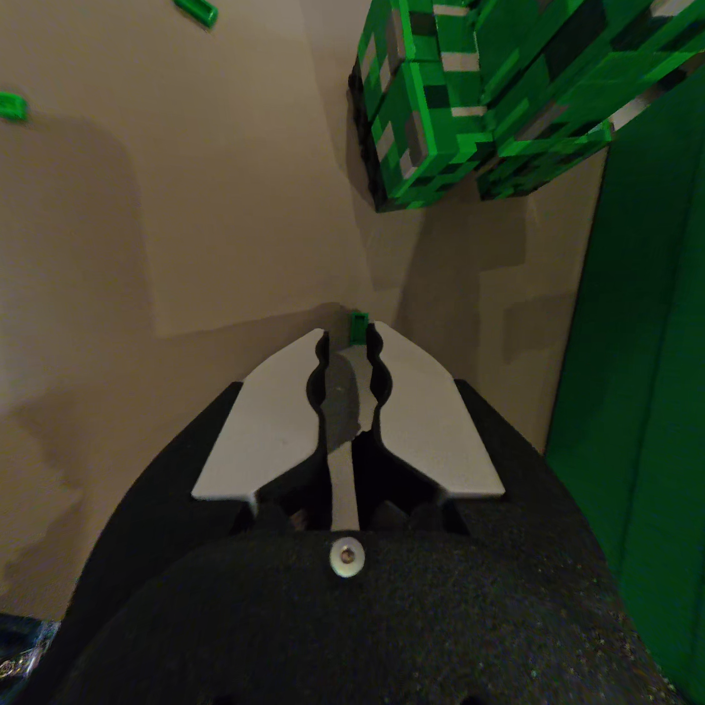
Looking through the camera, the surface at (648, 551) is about 0.12 m away.
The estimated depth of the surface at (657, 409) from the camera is 0.13 m.
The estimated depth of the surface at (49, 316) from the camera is 0.12 m.
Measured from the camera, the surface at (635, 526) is 0.13 m away.
